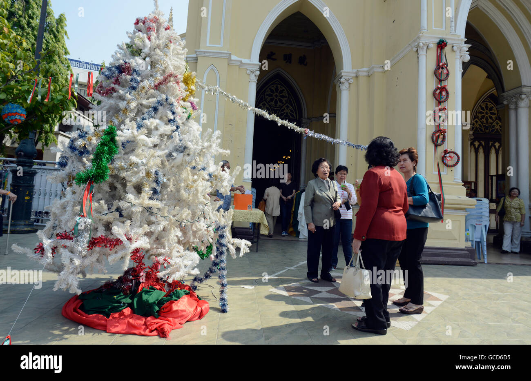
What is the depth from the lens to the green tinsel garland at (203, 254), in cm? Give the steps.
Edge pixels: (193, 249), (212, 249)
True span across the line of sight ≈ 21.9 cm
Span in the image = 212 − 193 = 19 px
Focal length ≈ 310 px
Depth = focal length × true span ÷ span in the image = 310 × 21.9 ÷ 19 = 357.3 cm
